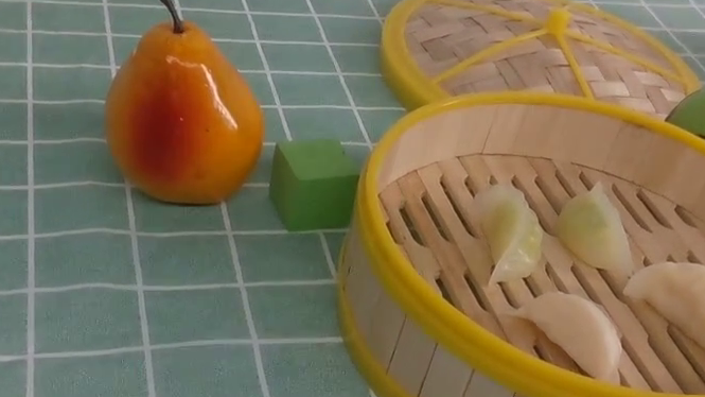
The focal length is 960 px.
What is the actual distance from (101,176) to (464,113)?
19.6 centimetres

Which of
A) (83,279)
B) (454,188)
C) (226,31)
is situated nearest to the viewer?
(83,279)

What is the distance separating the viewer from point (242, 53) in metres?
0.655

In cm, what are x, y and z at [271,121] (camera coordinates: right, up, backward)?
(-4.9, 4.7, -59.1)

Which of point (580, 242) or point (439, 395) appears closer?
point (439, 395)

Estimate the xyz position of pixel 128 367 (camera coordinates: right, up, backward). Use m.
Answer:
(-0.096, -0.073, -0.404)

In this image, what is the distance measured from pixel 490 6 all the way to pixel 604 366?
397mm

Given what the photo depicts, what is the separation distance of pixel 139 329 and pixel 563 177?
0.818 ft

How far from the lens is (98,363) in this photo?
0.402m

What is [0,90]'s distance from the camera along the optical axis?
1.833 ft

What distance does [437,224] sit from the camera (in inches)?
18.98

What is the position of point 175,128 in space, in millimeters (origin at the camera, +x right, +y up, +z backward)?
(-85, 33, -459)

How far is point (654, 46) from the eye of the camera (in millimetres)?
746

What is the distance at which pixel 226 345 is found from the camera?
1.394 feet

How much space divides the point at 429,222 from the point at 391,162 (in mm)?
35

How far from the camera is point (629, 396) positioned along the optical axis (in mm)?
351

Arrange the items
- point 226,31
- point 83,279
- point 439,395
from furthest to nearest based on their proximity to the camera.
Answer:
1. point 226,31
2. point 83,279
3. point 439,395

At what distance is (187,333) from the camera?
0.426 meters

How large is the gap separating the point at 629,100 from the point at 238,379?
34.9 centimetres

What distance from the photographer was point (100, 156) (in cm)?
52.4

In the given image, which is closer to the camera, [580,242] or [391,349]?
[391,349]

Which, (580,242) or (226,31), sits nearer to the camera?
(580,242)

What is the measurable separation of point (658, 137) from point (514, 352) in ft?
0.686
